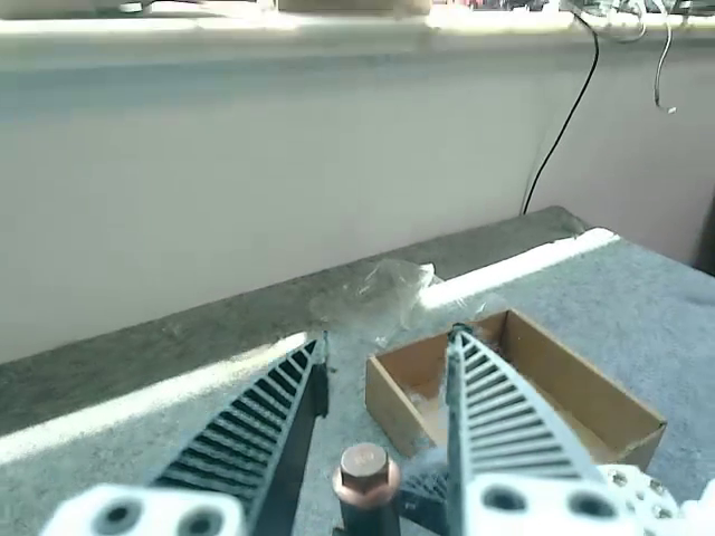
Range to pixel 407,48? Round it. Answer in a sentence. Seen from the camera, pixel 407,48 lies at a depth of 20 inches.
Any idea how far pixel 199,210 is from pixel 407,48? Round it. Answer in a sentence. Pixel 199,210 and pixel 407,48 sit about 11 inches from each other.
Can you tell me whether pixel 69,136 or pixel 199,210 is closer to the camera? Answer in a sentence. Measured from the camera, the closer of pixel 69,136 and pixel 199,210 is pixel 69,136.
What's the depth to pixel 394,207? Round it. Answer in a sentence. Pixel 394,207 sits 25 inches from the camera.
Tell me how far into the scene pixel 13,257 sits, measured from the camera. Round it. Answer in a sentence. Seen from the camera, pixel 13,257 lies at a depth of 17 inches.
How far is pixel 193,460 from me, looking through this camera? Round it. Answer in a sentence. From the lens, pixel 193,460 is about 3 inches away.
